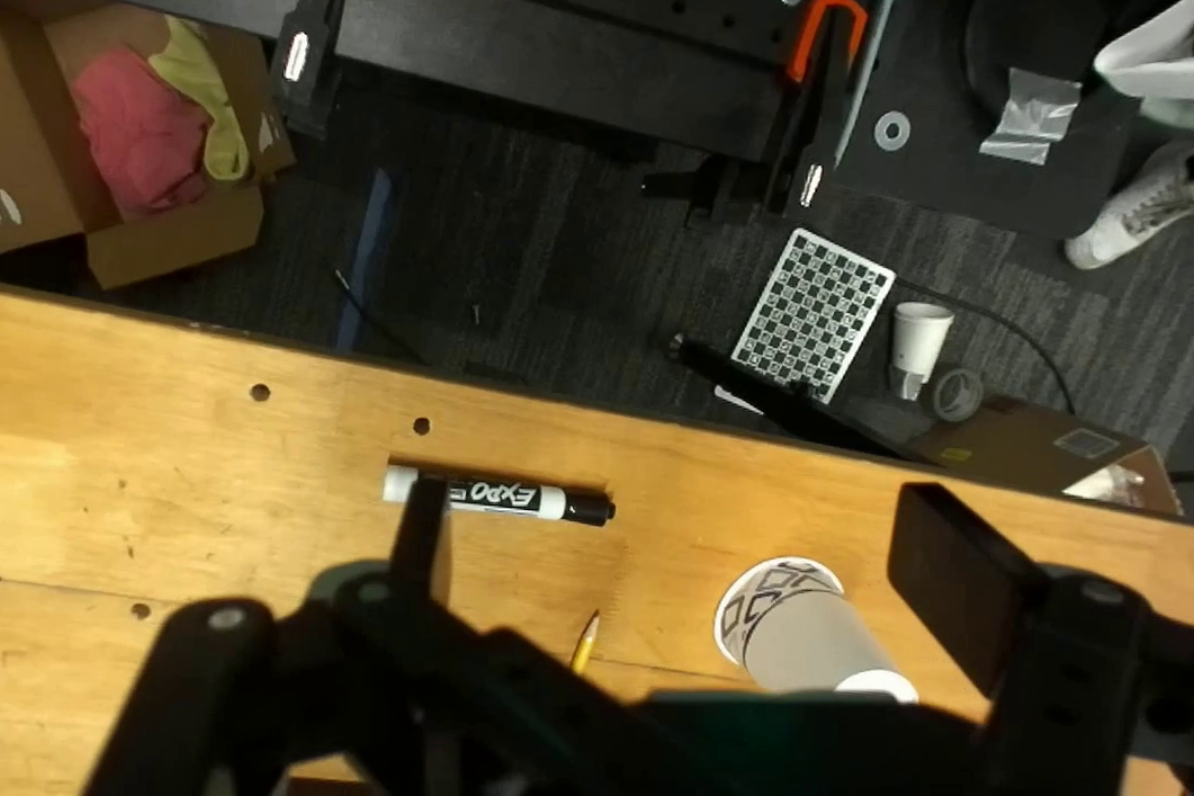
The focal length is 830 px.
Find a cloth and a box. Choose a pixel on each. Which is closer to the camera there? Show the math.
Cloth: pixel (142, 124), depth ≈ 104.6 cm
Box: pixel (1023, 445), depth ≈ 126.1 cm
Depths: 104.6 < 126.1
Closer: cloth
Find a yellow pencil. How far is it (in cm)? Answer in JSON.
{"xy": [592, 625], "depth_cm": 45.8}
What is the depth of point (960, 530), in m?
0.136
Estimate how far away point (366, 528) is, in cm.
42.8
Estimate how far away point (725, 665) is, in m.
0.481
